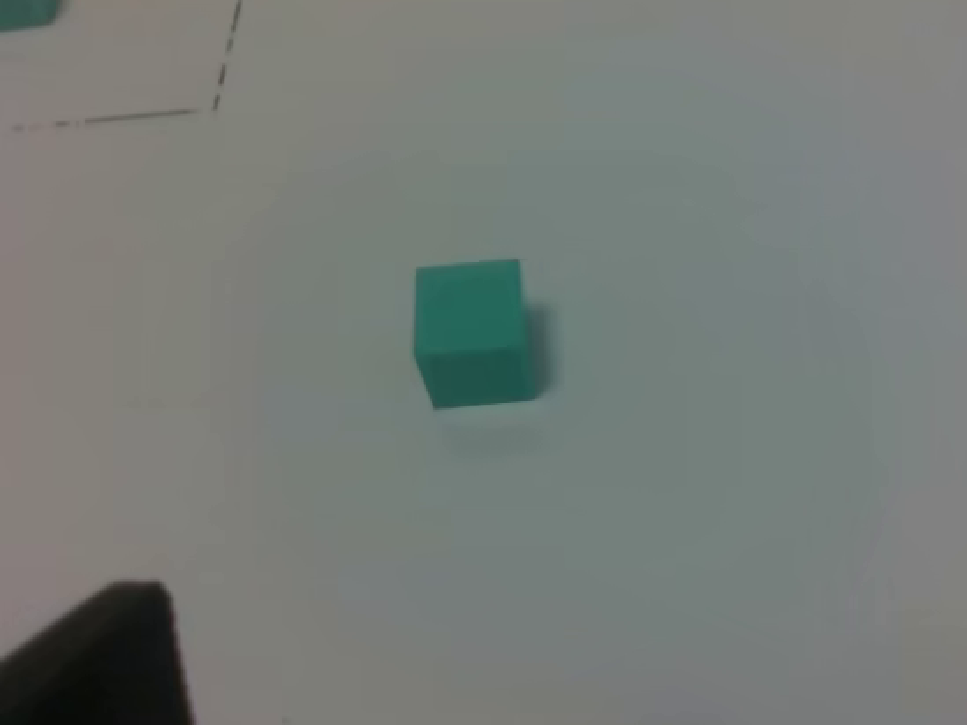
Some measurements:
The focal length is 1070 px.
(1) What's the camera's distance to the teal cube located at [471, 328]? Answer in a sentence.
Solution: It's 0.390 m away.
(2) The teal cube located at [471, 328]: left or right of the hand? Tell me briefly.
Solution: Left.
